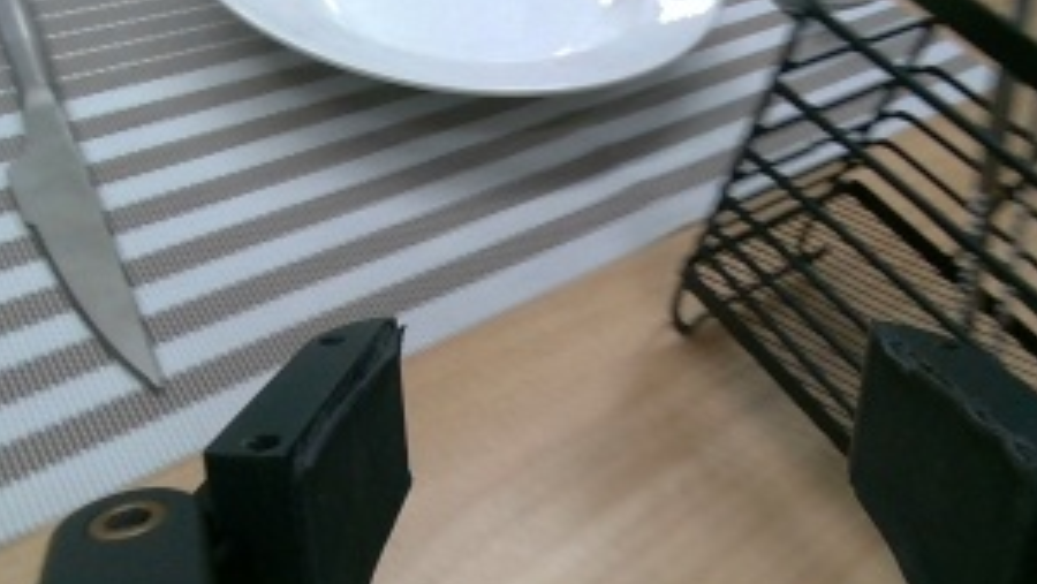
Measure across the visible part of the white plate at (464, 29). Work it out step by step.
True span ≈ 15.1 cm
Edge pixels: (267, 32), (703, 32)
Span in pixels = 703 − 267 = 436 px
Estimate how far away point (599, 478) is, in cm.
20.6
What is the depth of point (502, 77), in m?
0.24
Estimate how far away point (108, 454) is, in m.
0.19
